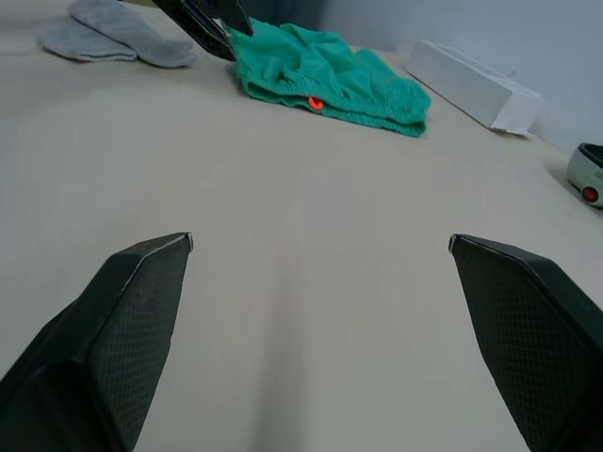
What is the distance between the camera and pixel (326, 129)?
Answer:
41.1 centimetres
Which is farther from the spot the photo was taken from, pixel (277, 348) or pixel (554, 342)?
Answer:
pixel (277, 348)
What's the z-distance of pixel (129, 13) from the camera?
Answer:
46.7 centimetres
